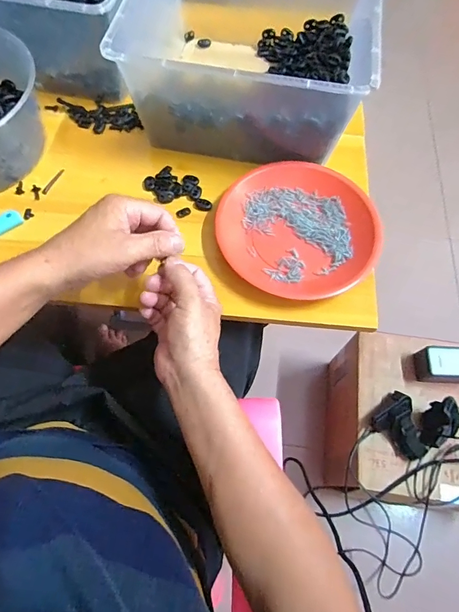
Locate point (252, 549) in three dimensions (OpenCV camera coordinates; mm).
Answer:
(19, 203, 324)

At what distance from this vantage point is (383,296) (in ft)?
4.091

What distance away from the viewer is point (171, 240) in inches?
14.80

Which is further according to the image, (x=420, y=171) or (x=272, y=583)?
(x=420, y=171)

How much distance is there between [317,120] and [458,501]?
1.996 ft

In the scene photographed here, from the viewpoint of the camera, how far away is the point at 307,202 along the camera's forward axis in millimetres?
509

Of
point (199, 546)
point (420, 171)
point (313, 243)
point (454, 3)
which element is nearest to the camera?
point (199, 546)

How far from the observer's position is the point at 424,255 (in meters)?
1.132

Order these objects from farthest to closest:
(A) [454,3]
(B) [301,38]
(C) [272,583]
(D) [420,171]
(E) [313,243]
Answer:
(A) [454,3]
(D) [420,171]
(B) [301,38]
(E) [313,243]
(C) [272,583]

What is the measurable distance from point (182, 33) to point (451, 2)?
208.3cm

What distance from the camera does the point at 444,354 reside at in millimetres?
655

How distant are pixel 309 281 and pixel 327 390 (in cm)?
50.7

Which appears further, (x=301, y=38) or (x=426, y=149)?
(x=426, y=149)

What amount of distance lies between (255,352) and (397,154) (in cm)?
118.1

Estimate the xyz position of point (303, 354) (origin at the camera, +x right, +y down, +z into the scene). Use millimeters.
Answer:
(174, 113, 911)

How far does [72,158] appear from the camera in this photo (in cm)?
54.2

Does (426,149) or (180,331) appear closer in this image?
(180,331)

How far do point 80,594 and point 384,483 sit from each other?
0.528m

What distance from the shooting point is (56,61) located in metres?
0.582

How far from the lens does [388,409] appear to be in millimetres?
644

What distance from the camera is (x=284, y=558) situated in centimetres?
31.7

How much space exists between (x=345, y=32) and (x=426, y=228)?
2.422ft

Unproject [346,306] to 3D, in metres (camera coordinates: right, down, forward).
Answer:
(0.136, 0.001, 0.455)
